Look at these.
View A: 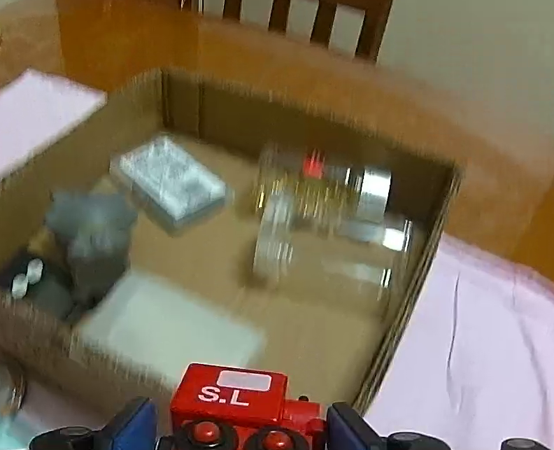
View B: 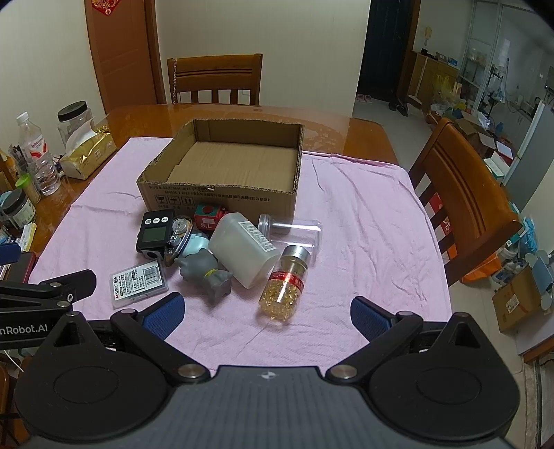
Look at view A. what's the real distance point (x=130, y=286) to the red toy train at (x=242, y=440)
I'd say 167 millimetres.
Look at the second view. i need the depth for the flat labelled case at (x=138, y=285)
It's about 331 millimetres away.
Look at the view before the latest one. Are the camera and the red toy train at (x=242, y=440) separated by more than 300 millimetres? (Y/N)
N
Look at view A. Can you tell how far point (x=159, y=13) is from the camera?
It's 690 millimetres away.
